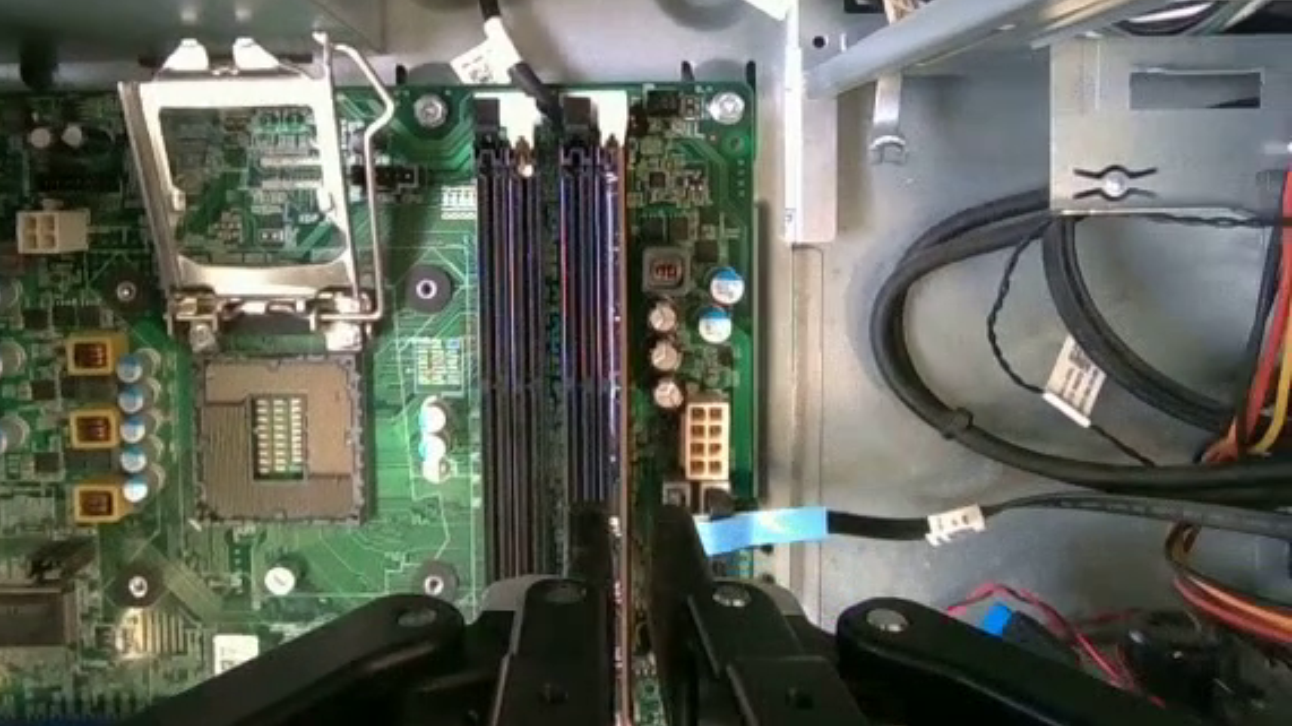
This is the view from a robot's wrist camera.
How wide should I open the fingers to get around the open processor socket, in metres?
approximately 0.04 m
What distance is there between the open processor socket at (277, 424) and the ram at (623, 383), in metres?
approximately 0.09 m
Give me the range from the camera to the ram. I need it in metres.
approximately 0.21 m
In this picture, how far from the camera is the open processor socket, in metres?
approximately 0.22 m
